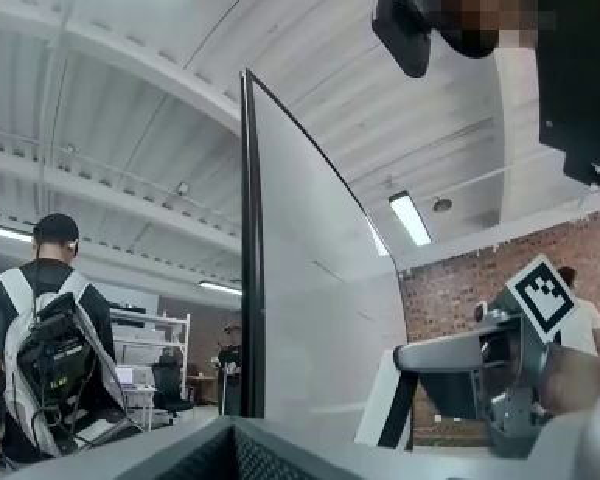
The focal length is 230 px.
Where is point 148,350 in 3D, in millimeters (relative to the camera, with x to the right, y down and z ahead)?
(-2813, 2039, 3451)

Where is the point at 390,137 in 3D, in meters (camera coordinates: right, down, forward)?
(0.896, -0.998, 2.321)

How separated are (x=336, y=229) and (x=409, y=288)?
3938 mm

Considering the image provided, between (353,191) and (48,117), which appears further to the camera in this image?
(353,191)

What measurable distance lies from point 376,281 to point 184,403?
12.007 feet

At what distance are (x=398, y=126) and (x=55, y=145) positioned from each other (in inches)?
129.19

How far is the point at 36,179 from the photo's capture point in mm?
1517

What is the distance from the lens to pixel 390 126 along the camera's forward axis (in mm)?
2207

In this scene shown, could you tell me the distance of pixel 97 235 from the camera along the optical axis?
2.96 metres

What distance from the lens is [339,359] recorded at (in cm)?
35.5

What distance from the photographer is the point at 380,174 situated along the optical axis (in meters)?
2.78

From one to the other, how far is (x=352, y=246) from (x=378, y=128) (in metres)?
2.02

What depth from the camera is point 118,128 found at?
5.519 feet

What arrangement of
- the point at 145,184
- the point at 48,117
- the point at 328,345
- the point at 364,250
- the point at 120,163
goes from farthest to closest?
the point at 145,184 > the point at 120,163 > the point at 48,117 > the point at 364,250 > the point at 328,345

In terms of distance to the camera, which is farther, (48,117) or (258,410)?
(48,117)

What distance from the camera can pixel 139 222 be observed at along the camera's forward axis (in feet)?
9.58

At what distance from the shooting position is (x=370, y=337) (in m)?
0.55

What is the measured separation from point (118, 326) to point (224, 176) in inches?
135.08

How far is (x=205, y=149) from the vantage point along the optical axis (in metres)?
2.17

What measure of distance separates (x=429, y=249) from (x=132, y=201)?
14.876 feet

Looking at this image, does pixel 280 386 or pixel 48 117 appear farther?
pixel 48 117

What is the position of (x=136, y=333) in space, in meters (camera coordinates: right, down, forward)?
(-3.054, 1.692, 3.442)

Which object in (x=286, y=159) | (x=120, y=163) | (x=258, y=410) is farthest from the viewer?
(x=120, y=163)
